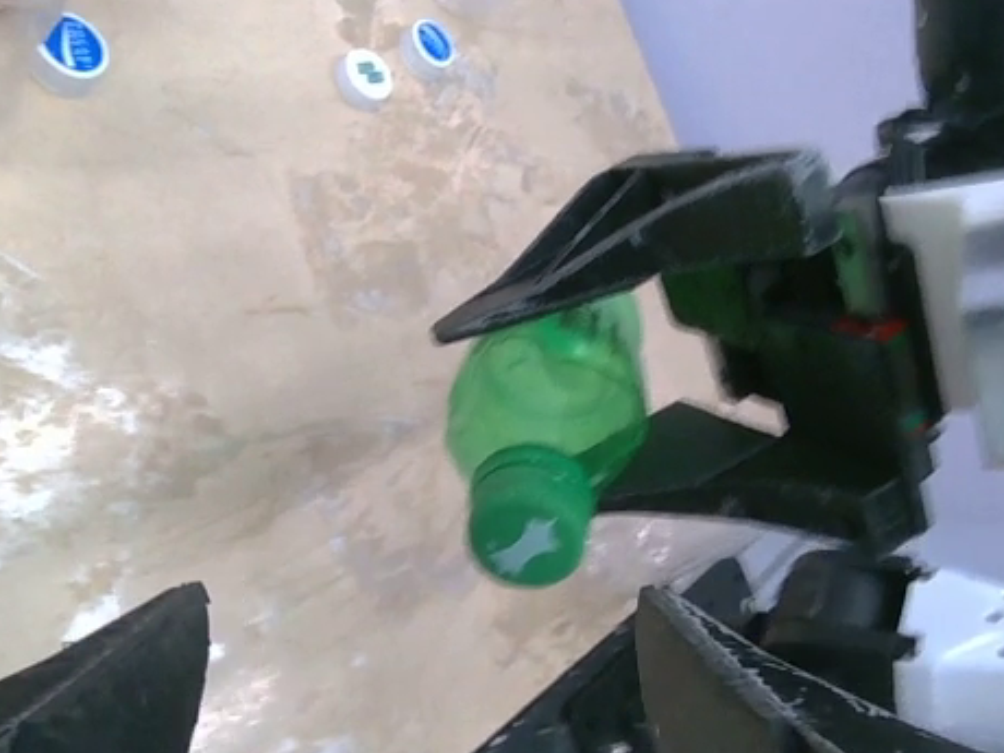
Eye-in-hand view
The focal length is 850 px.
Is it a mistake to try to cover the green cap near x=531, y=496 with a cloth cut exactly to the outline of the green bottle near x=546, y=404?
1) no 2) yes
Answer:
1
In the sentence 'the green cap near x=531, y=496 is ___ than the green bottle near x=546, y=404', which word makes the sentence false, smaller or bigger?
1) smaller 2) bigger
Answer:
2
